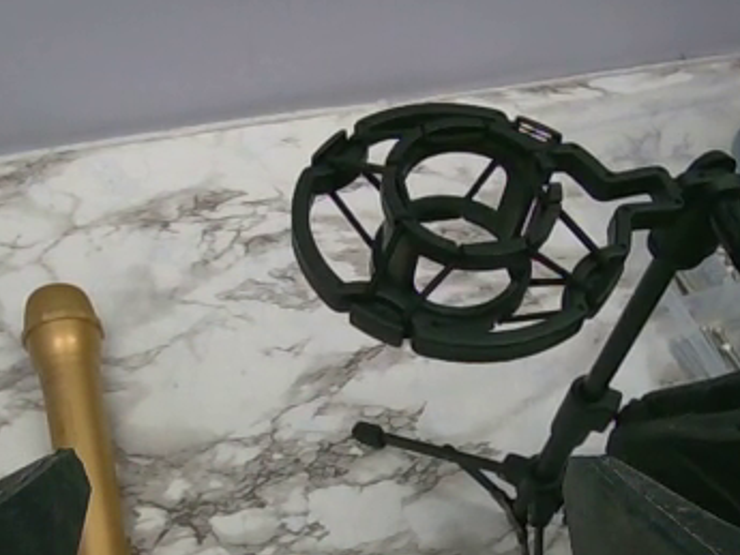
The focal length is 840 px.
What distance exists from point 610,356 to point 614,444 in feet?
0.16

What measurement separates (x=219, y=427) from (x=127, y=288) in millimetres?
131

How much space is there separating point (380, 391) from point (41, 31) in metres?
0.34

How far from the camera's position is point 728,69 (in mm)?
790

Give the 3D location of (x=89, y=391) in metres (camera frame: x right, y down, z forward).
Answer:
(-0.169, 0.069, 0.500)

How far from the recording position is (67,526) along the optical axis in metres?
0.14

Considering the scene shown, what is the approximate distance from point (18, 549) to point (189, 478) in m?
0.40

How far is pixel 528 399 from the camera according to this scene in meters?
0.55

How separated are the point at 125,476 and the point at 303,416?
0.380 feet

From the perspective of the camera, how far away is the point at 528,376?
22.23 inches

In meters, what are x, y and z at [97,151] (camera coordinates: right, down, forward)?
(-0.213, -0.098, 0.669)

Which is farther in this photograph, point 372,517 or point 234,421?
point 234,421

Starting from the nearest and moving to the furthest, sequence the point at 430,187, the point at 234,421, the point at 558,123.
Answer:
1. the point at 234,421
2. the point at 430,187
3. the point at 558,123

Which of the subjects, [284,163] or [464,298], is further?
[284,163]

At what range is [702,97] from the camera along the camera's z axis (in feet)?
2.50

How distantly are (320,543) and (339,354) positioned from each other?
0.13m

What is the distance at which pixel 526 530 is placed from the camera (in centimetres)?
48.7

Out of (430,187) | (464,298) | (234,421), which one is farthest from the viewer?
(430,187)

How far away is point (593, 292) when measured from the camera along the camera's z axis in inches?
9.86

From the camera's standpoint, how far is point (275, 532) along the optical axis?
0.48m

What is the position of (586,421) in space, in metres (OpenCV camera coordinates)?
(0.099, 0.066, 0.380)

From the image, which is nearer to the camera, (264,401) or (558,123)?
(264,401)

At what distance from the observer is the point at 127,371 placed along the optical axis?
546 mm
